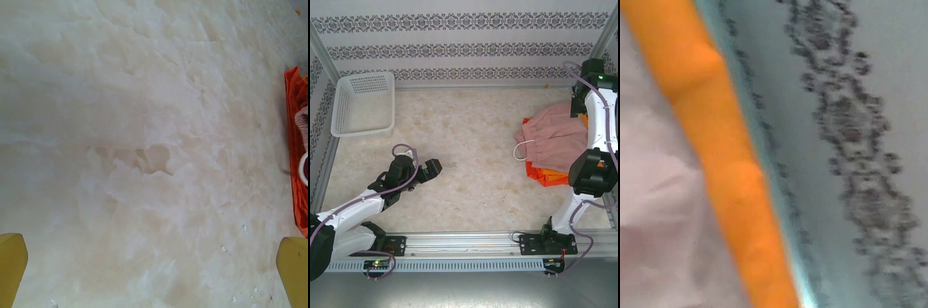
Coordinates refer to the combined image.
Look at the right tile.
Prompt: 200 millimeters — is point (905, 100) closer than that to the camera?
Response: no

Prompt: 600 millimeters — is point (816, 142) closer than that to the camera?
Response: yes

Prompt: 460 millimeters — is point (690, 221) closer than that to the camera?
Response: yes

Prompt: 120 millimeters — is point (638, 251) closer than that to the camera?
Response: no

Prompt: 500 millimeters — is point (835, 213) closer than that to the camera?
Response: yes

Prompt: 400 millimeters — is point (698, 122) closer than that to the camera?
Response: yes

